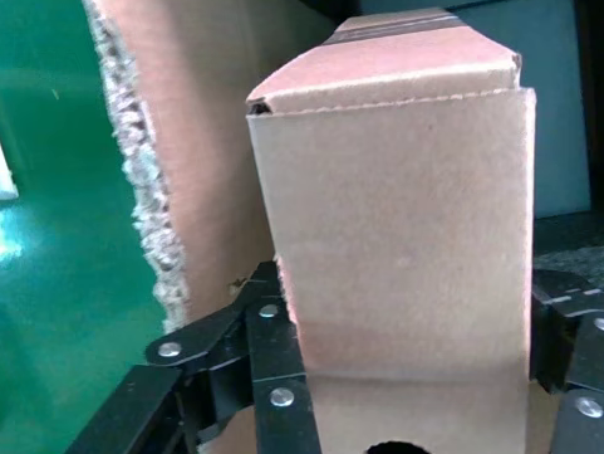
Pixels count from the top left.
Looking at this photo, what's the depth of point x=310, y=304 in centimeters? 12.2
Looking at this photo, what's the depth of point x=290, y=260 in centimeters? 11.9
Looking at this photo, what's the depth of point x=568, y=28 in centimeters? 37.4
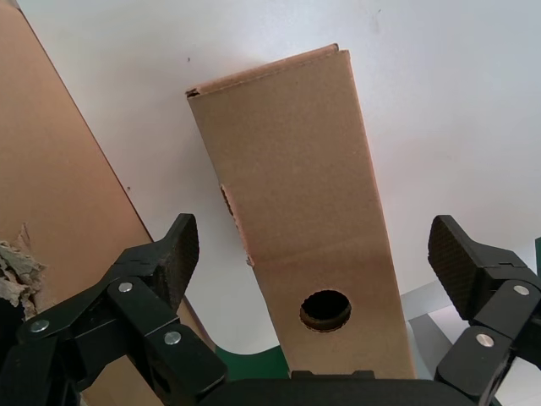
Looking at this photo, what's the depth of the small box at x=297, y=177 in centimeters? 12.4
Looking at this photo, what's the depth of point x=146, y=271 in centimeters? 11.7
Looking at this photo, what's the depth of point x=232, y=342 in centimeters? 48.1
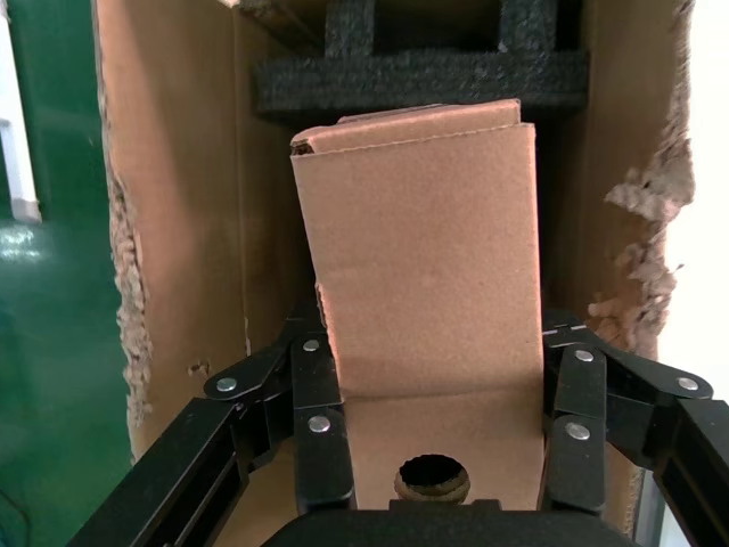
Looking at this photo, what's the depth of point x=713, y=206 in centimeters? 41.5
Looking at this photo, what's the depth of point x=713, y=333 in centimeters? 44.1
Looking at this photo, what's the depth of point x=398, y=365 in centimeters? 12.3
